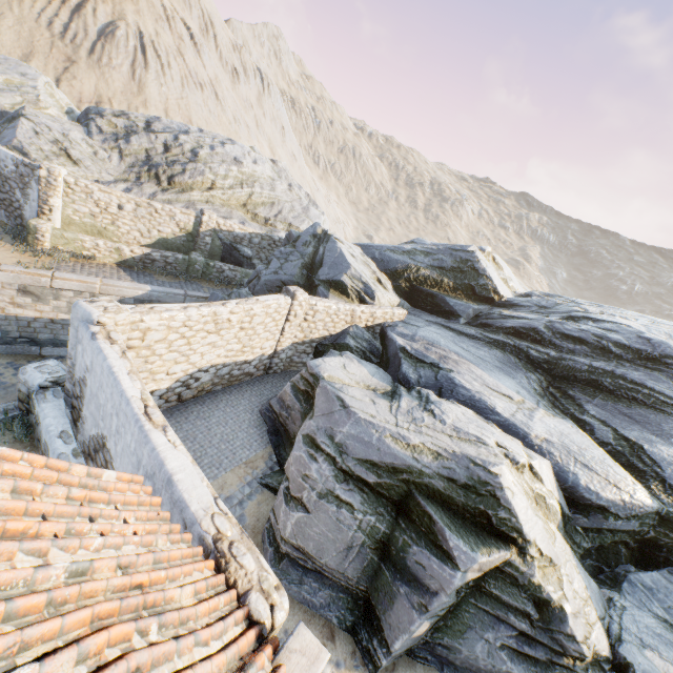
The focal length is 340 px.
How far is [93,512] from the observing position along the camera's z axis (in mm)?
2713

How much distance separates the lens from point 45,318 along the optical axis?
42.2ft

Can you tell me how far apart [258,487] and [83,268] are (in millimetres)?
12091

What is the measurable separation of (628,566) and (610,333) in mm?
8348

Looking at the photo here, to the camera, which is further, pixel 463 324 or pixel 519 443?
pixel 463 324

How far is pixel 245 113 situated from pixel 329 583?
7669 cm

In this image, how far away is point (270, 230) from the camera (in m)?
21.8

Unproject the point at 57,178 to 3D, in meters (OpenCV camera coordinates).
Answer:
(-10.99, -6.23, 13.24)

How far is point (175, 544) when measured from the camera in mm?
3289

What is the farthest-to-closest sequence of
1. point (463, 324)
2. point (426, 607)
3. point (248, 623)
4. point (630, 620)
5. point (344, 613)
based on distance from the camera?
point (463, 324)
point (630, 620)
point (344, 613)
point (426, 607)
point (248, 623)

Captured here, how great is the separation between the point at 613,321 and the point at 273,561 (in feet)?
51.8

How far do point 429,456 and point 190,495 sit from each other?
4137mm

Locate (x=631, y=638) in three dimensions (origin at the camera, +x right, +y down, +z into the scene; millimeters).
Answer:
(5636, 5777, 6430)

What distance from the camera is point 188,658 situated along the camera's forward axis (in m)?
2.19

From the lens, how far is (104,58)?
38406 millimetres

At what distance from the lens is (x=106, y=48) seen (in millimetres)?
38719

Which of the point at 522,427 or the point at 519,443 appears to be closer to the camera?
the point at 519,443

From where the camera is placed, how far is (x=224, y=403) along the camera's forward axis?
10008 mm

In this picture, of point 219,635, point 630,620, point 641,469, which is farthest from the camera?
point 641,469

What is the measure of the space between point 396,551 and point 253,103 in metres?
82.9

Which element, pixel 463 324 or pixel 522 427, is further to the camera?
pixel 463 324

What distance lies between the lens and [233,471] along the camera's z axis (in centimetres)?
807

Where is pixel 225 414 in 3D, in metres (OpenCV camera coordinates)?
(-3.17, 2.24, 9.61)
